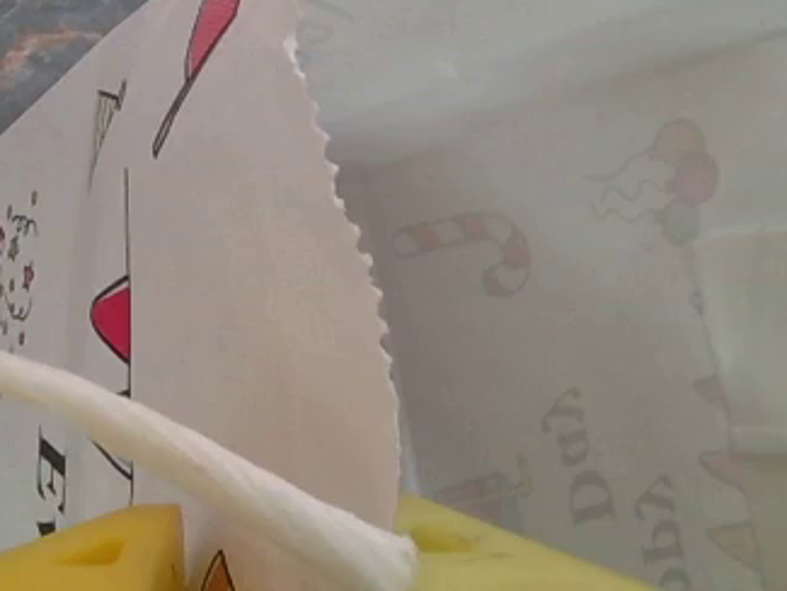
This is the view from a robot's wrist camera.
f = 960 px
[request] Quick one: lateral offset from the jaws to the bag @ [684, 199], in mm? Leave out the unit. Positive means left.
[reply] -79
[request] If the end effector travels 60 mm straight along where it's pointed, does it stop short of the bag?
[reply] Yep.
